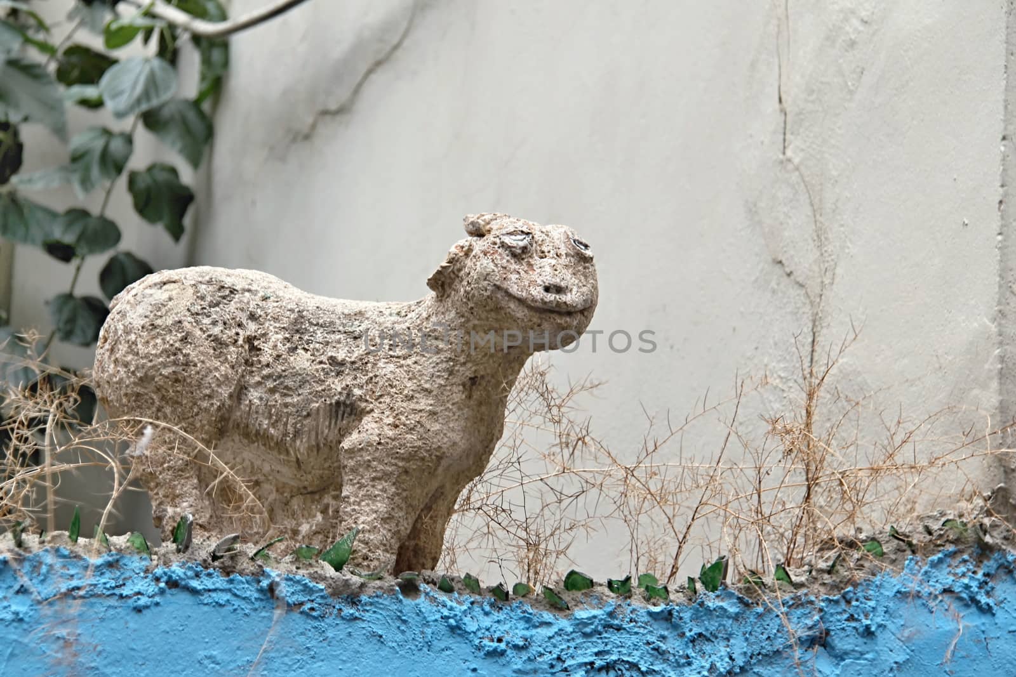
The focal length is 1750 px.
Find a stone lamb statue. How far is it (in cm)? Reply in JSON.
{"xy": [341, 385], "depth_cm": 208.2}
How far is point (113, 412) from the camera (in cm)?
210.0
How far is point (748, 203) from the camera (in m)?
2.829
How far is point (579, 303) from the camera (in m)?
2.045
